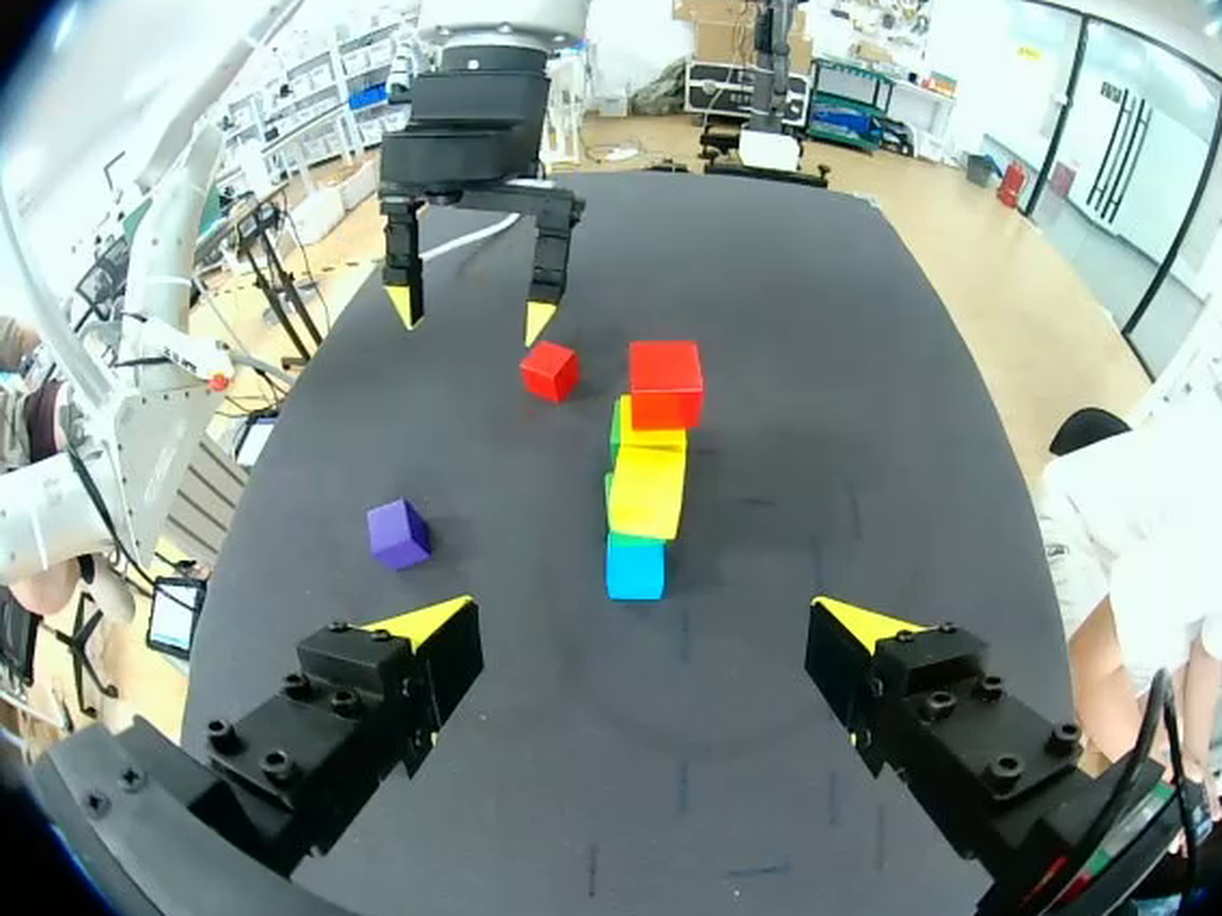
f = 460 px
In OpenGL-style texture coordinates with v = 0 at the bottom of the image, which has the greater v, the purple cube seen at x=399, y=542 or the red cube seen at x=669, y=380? The red cube.
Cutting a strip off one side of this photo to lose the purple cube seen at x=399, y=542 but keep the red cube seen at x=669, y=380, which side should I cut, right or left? Left.
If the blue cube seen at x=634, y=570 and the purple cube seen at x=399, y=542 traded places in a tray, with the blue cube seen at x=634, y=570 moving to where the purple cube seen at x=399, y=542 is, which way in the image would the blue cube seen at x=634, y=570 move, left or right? Left.
